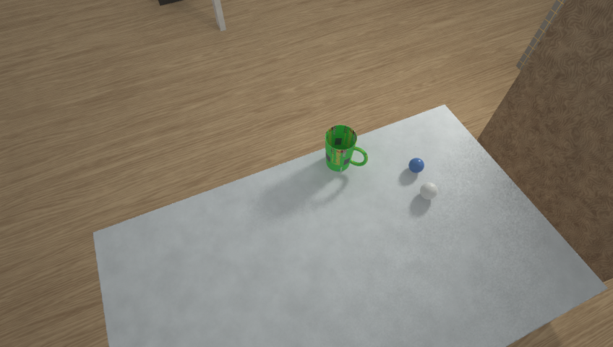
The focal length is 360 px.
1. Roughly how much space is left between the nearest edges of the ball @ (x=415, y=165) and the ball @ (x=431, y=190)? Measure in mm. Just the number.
39
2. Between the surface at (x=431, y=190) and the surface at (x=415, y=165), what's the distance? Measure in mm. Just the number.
81
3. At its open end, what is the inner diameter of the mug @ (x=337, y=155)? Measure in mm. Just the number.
77
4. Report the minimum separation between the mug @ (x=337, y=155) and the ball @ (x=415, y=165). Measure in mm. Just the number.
118
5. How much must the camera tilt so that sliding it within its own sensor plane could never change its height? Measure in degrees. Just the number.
33
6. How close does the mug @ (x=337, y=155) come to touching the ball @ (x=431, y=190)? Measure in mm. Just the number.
147
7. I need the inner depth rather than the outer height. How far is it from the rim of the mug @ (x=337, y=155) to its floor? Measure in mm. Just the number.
102
